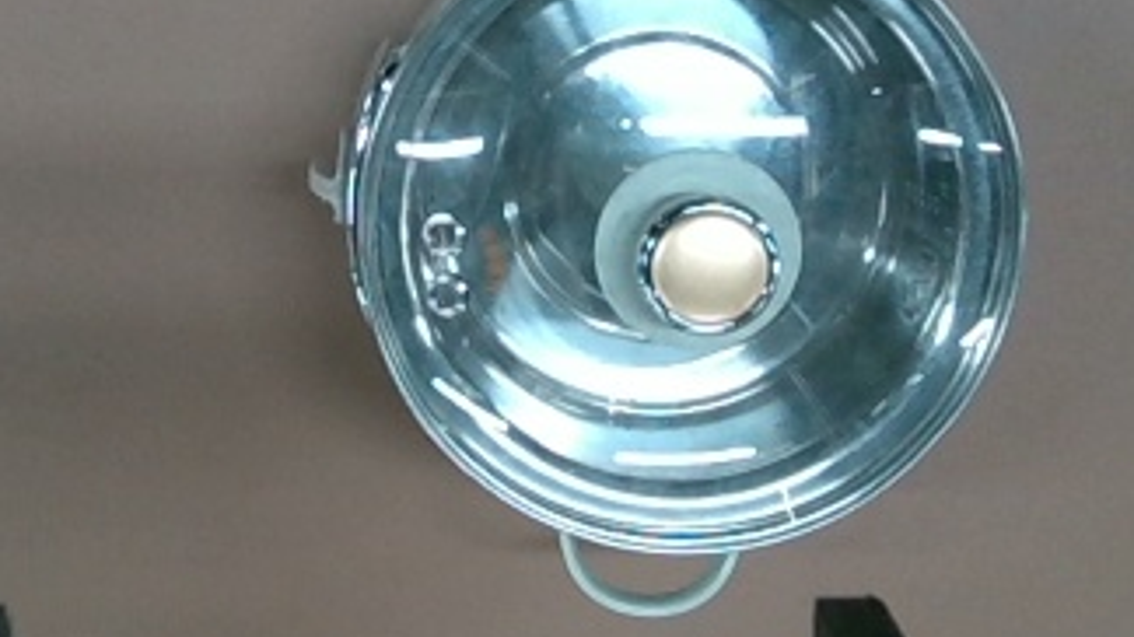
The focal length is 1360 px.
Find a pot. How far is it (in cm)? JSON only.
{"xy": [673, 194], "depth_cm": 44.9}
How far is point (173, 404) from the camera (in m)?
0.631
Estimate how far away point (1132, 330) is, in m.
0.623
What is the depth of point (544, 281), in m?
0.569
